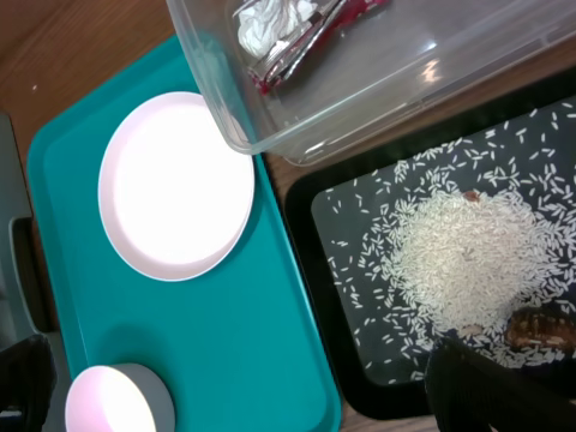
Taken left-right from the claw, the teal tray at (216, 329) is located 2.3 cm to the left.
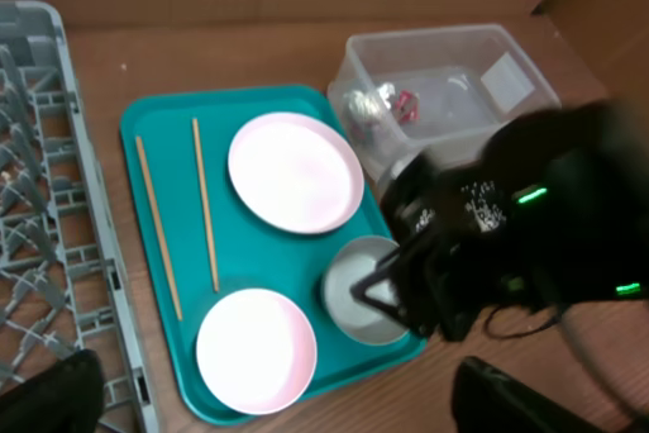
Taken left-right from the claw, the pink bowl at (257, 346) is located 2.2 cm to the left.
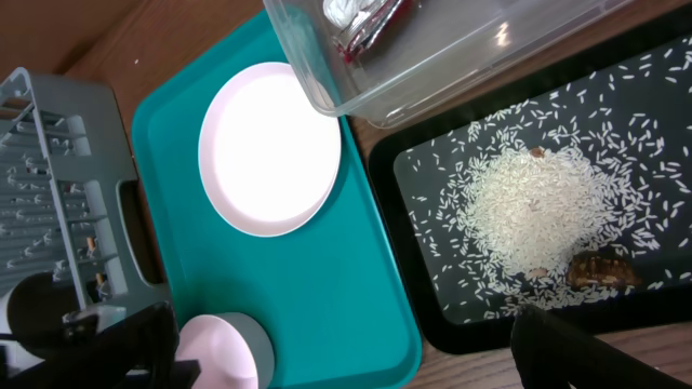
Taken left-right from the claw, the white plate at (270, 141) is located 8.2 cm to the left.
